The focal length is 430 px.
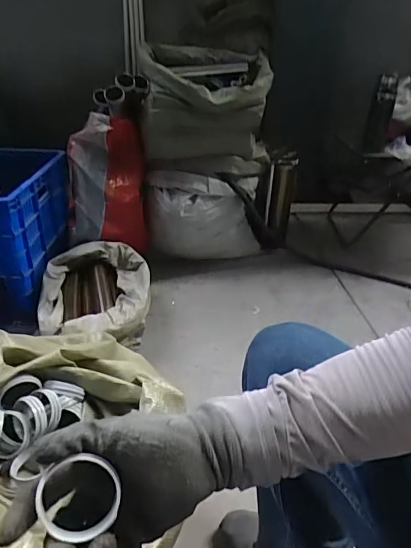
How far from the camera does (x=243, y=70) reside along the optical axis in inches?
56.86

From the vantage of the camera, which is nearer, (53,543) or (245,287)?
(53,543)

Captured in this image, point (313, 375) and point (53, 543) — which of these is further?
point (313, 375)

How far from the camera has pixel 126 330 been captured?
1.13 metres

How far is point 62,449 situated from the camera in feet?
1.02

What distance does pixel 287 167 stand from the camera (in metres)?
1.55

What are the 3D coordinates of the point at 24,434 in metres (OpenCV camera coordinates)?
(-0.240, 0.212, 0.576)

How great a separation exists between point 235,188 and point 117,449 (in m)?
1.27

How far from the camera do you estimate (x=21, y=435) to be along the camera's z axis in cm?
57.8

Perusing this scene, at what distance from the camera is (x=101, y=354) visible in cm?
68.7

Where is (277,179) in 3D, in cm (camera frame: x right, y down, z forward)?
(26.5, -34.9, 161.0)

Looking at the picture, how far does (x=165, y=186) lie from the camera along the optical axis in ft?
4.74

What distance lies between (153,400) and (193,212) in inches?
36.56

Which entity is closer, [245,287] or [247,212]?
[245,287]

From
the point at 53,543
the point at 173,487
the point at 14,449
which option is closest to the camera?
the point at 53,543

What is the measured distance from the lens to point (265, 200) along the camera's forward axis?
65.40 inches

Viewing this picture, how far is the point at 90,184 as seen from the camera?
1500 millimetres

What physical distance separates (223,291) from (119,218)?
0.43 metres

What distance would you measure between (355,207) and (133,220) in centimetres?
111.3

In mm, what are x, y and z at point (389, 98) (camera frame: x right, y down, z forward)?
(618, -591, 1461)

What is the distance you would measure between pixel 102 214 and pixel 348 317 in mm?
894

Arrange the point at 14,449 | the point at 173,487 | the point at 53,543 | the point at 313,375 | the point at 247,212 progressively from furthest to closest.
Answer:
the point at 247,212
the point at 14,449
the point at 313,375
the point at 173,487
the point at 53,543

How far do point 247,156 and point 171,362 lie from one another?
758mm
